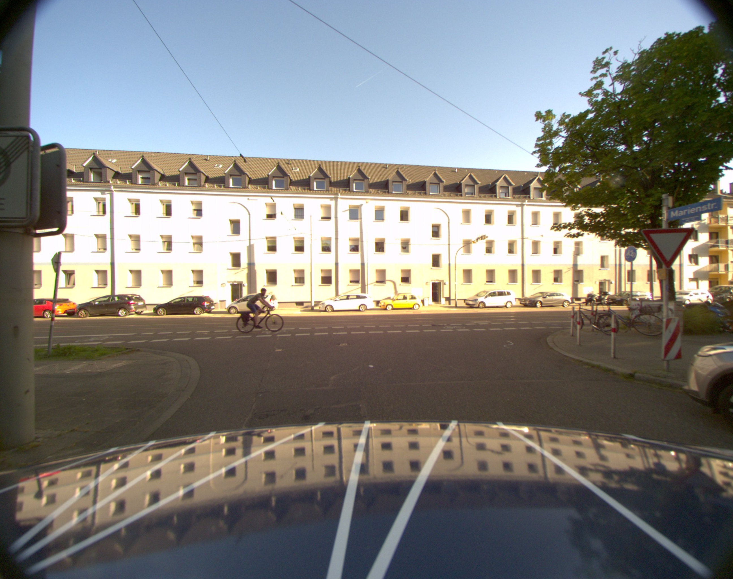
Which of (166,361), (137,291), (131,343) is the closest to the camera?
(166,361)

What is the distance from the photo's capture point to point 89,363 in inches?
246

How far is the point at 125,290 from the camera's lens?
22.3 metres

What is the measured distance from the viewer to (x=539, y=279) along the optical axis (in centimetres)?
2751

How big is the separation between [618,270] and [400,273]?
2454 centimetres

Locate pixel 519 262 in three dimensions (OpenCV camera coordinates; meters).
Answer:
(15.85, -3.11, 26.86)

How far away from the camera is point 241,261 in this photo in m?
23.5

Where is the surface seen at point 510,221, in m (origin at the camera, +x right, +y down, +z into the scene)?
(15.98, -7.93, 28.99)

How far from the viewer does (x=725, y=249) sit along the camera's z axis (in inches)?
1167

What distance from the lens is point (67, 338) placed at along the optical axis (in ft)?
32.7

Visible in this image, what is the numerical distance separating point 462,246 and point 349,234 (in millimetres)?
11381

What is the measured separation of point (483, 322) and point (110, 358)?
47.0 ft

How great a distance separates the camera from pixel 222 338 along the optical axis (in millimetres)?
9580

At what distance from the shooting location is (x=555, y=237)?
2735cm

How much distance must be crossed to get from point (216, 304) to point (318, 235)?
1116 centimetres

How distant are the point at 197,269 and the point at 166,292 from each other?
3243 millimetres

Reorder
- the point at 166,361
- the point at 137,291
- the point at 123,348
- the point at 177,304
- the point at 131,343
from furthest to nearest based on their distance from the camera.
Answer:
1. the point at 137,291
2. the point at 177,304
3. the point at 131,343
4. the point at 123,348
5. the point at 166,361

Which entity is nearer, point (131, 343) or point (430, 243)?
point (131, 343)

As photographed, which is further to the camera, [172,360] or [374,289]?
[374,289]

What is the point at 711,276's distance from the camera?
30.8 meters

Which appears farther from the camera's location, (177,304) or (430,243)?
(430,243)

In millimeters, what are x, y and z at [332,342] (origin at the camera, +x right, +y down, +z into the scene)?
(-1150, 1647, 8396)

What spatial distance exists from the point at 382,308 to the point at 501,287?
44.6ft
